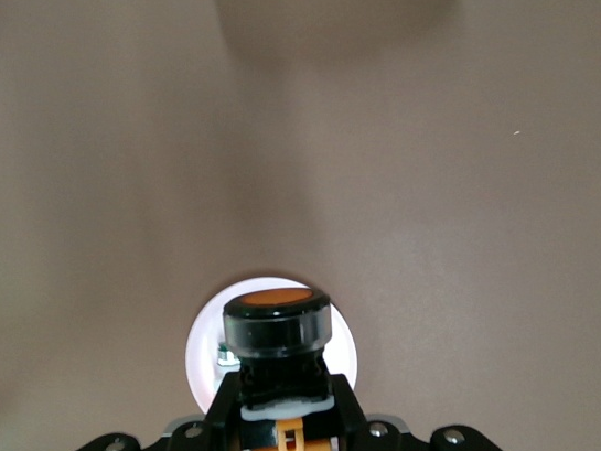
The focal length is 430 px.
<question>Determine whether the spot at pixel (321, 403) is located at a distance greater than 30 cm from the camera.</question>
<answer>No</answer>
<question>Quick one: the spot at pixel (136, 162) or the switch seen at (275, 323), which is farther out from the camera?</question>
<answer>The spot at pixel (136, 162)</answer>
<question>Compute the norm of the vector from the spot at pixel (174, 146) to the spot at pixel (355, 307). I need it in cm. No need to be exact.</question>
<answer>27 cm</answer>
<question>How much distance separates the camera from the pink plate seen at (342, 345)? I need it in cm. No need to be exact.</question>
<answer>45 cm</answer>
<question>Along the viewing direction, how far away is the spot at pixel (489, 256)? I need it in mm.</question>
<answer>447 mm</answer>
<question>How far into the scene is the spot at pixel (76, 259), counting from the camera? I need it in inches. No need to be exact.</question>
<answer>19 in</answer>
